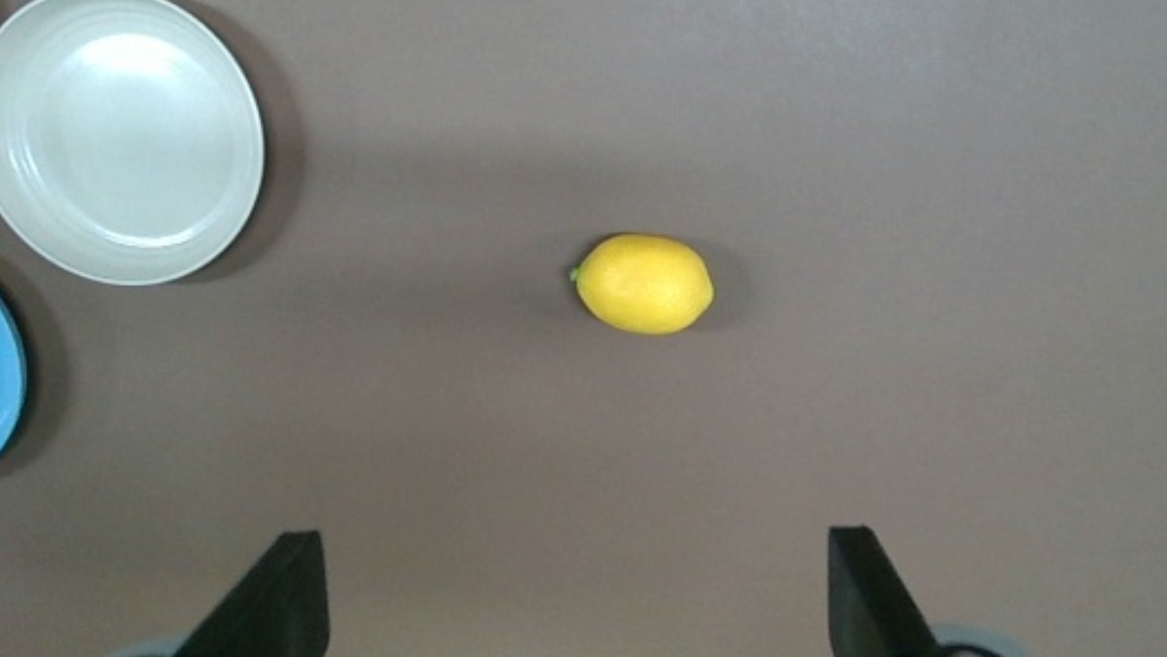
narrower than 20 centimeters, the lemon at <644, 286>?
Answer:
yes
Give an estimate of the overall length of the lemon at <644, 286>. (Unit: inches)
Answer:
Approximately 3.5 inches.
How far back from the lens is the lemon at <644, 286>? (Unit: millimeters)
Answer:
Maybe 531 millimeters.
